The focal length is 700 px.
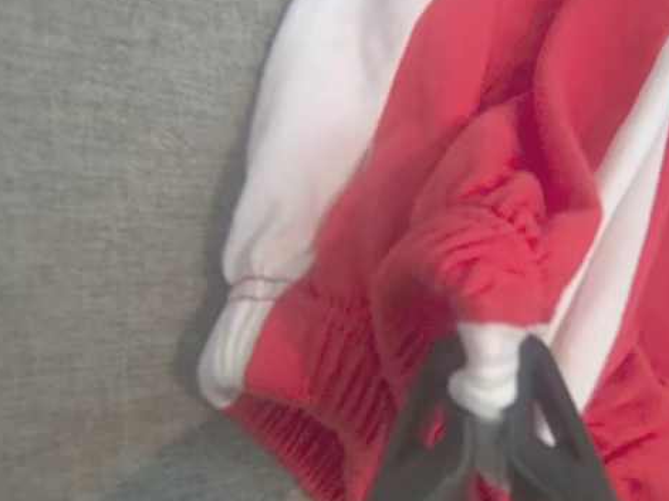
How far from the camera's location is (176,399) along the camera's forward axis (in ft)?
0.439

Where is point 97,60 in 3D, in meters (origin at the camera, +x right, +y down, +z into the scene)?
(-0.039, -0.032, 0.130)

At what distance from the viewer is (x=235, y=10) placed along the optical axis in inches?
5.79

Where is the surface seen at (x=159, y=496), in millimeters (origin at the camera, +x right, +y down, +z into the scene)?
(-30, 43, 132)

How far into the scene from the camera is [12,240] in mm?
120

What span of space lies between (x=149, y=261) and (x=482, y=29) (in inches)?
3.56

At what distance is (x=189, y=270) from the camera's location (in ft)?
0.447

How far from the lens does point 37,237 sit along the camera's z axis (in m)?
0.122

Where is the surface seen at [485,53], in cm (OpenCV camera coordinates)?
(3.5, -4.7, 16.3)

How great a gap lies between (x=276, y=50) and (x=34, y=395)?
76mm

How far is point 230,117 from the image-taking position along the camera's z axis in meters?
0.144

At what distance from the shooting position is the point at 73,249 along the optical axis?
0.409ft

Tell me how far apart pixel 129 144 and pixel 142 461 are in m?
0.055

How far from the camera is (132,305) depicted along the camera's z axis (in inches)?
5.11

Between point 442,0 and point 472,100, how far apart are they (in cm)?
2.5

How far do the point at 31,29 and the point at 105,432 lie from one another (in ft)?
0.217

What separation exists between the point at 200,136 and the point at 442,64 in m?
0.053

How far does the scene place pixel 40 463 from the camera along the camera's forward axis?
0.395ft
